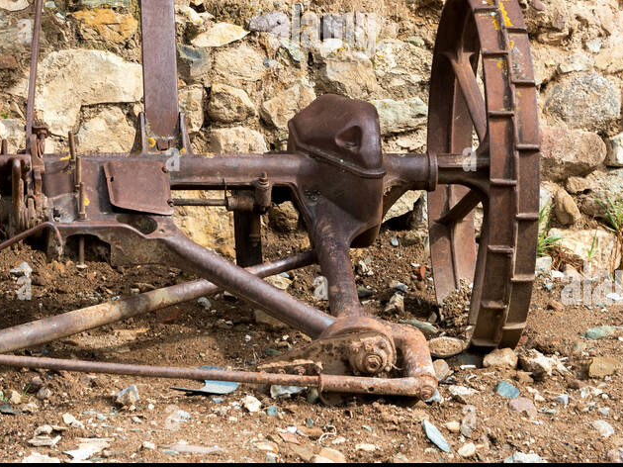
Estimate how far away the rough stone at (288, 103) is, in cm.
410.2
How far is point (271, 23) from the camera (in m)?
4.109
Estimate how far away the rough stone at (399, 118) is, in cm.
418.4
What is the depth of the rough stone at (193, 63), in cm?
400.8
